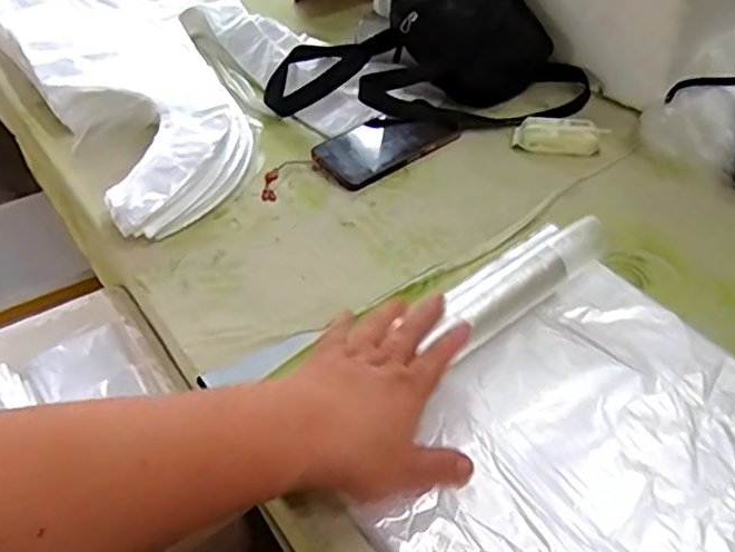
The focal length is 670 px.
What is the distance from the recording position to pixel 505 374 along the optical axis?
1.660 feet

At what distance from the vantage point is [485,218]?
646mm

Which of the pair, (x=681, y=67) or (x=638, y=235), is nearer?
(x=638, y=235)

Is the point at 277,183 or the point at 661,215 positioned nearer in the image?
the point at 661,215

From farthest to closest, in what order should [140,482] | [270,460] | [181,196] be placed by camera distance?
[181,196] > [270,460] > [140,482]

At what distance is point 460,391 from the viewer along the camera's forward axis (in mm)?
496

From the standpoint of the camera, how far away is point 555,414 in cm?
47.8

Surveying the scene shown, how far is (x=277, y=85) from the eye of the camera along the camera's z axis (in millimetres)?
833

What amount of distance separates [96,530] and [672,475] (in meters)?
0.352

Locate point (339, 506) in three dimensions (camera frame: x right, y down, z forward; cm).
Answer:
(-1.9, 15.5, 44.9)

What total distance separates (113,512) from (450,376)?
267 mm

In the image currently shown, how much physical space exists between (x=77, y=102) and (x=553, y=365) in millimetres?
632

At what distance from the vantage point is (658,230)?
0.622m

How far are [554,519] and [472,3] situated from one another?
588 mm

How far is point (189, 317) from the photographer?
0.586 metres

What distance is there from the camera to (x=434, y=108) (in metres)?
0.789

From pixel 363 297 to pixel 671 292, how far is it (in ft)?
0.873

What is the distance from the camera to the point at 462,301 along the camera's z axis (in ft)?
1.696

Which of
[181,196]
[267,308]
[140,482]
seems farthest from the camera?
[181,196]

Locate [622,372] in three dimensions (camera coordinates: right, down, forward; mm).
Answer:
(193, 73, 500)

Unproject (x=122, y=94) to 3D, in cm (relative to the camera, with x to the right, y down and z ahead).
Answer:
(-28.3, -21.1, 78.1)

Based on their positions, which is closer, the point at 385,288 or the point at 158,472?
the point at 158,472

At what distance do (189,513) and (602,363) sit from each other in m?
0.321
